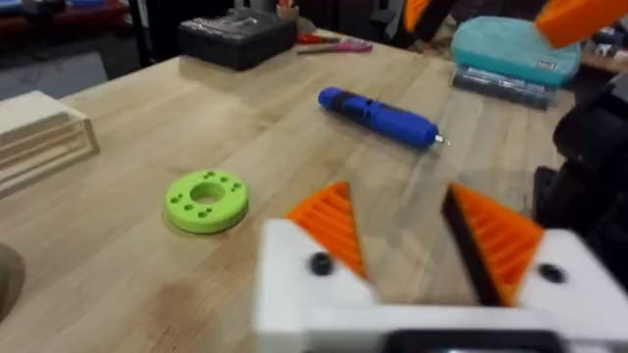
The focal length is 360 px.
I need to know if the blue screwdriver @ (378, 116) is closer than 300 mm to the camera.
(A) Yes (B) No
B
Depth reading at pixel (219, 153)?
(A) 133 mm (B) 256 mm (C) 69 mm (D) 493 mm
D
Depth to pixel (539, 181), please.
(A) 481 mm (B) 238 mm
A
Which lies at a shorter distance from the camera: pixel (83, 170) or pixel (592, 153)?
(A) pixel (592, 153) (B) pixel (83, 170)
A
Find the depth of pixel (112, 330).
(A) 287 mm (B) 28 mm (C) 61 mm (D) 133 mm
A
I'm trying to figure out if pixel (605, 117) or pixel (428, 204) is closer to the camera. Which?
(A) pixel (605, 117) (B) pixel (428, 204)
A
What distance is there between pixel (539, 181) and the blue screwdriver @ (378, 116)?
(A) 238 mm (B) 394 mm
A
